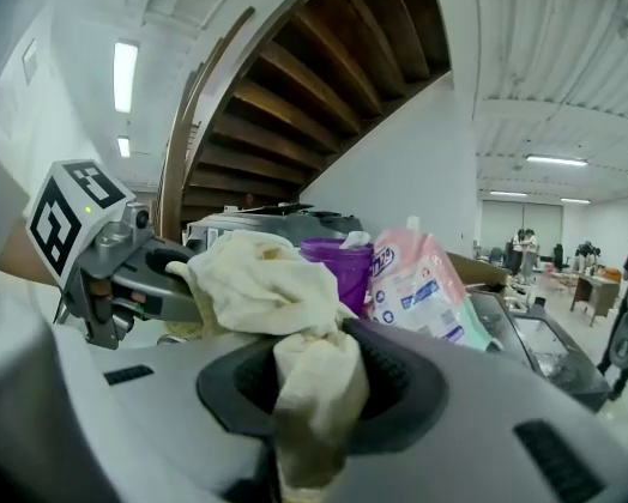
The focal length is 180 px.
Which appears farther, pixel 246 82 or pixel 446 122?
pixel 446 122

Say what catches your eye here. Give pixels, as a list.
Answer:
- cloth (302,344)

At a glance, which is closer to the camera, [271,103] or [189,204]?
[271,103]

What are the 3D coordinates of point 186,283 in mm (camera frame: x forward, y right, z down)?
(135, -106, 28)

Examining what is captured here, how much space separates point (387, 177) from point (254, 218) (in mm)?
1287

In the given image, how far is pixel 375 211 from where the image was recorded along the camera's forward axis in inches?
61.92

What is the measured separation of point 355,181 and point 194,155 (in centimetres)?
138.1

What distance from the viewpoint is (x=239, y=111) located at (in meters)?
0.987

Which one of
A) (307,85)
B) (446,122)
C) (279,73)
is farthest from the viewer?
(446,122)

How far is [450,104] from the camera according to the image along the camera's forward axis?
3.289 ft

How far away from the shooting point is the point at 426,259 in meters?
0.263

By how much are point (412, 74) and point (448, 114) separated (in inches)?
18.27

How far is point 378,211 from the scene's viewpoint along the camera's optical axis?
5.123ft

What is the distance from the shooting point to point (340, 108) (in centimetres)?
116.5

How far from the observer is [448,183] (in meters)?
1.198

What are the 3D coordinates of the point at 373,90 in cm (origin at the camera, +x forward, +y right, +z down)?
(109.1, 47.1, -131.0)

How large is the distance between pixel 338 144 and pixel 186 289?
6.148 ft

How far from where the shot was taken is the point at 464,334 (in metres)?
0.210
